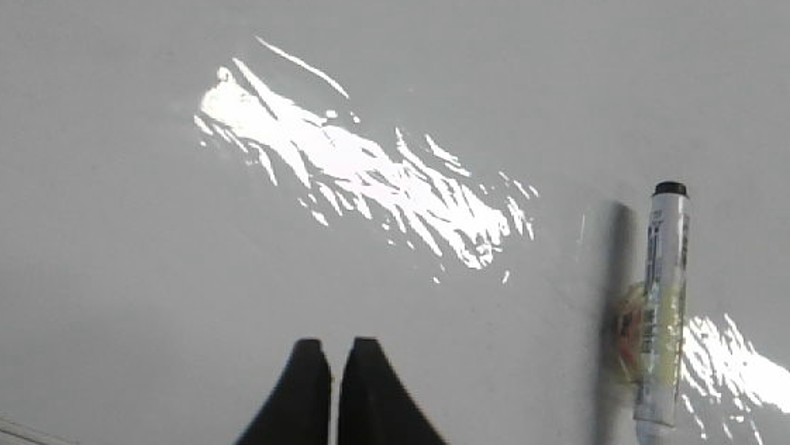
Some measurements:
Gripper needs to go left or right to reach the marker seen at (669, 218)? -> Right, judging by the image.
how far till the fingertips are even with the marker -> 18.2 cm in the pointing direction.
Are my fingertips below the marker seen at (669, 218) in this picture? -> Yes.
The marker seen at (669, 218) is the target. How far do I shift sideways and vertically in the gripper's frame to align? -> Shift 14.6 cm right and 4.6 cm down.
